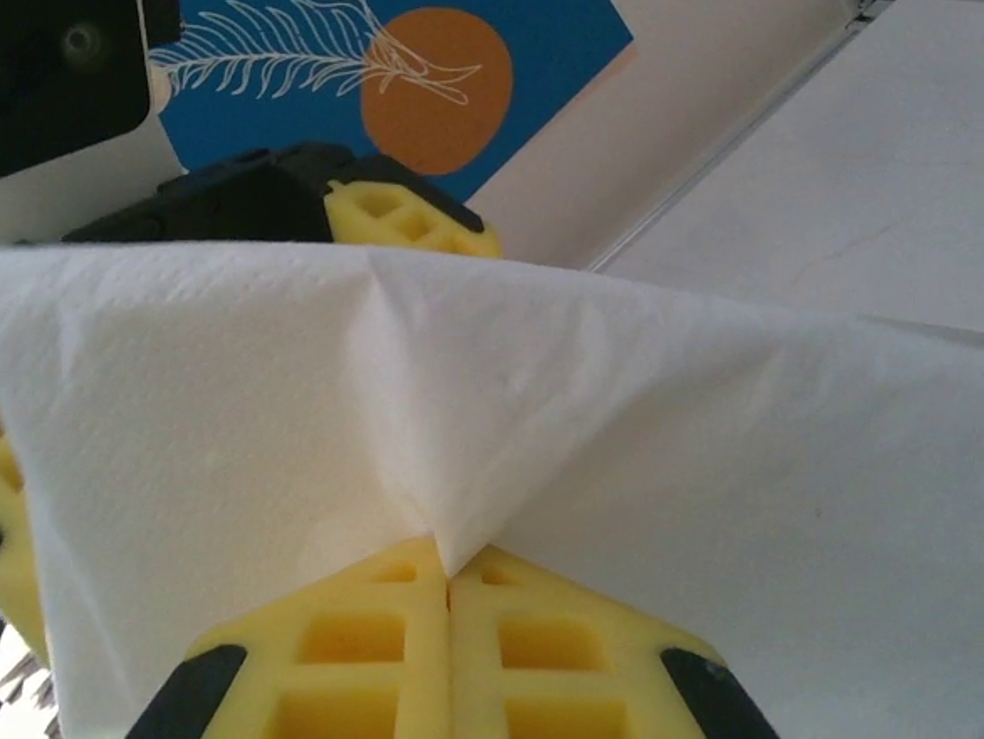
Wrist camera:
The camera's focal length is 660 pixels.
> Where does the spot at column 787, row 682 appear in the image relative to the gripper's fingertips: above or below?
below
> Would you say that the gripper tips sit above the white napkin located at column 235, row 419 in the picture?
no
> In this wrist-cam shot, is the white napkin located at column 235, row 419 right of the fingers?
no
